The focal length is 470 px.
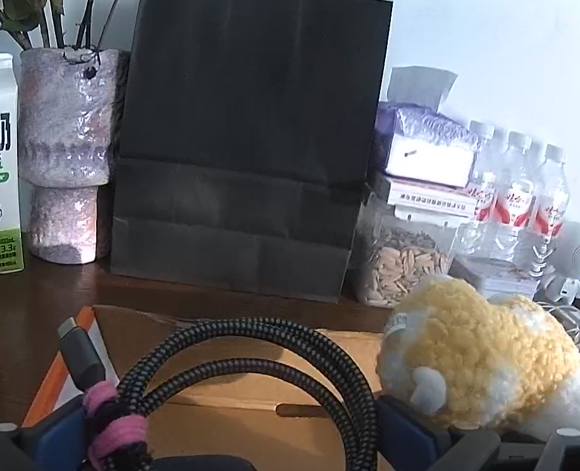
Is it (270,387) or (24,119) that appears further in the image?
(24,119)

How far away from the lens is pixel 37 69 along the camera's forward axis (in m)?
0.41

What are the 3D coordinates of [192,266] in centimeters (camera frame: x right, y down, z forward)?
(-10.3, 3.2, 49.3)

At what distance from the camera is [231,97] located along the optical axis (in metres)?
0.45

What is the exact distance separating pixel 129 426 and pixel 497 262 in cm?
54.3

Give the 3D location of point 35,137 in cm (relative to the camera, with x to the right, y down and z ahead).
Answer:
(-25.5, -10.6, 42.5)

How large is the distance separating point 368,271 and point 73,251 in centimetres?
32.6

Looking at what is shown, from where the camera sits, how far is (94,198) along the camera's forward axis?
19.19 inches

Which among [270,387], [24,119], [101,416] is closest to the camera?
[101,416]

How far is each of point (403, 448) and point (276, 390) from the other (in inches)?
8.35

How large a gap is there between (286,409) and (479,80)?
47.5 cm

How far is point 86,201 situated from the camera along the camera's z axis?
0.48 meters

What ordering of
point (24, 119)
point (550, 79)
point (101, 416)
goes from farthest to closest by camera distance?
point (550, 79), point (24, 119), point (101, 416)

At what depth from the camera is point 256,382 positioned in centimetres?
31.4

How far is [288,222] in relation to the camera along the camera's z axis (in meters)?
0.49

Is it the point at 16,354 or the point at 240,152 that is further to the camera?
the point at 240,152

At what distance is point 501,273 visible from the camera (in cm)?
52.6

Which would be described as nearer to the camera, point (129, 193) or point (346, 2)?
point (346, 2)

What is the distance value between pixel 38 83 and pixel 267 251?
297mm

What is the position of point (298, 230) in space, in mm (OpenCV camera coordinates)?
(9, -5, 489)

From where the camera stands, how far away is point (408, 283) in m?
0.51

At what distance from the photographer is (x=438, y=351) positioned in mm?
142

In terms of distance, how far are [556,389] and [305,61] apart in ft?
1.25
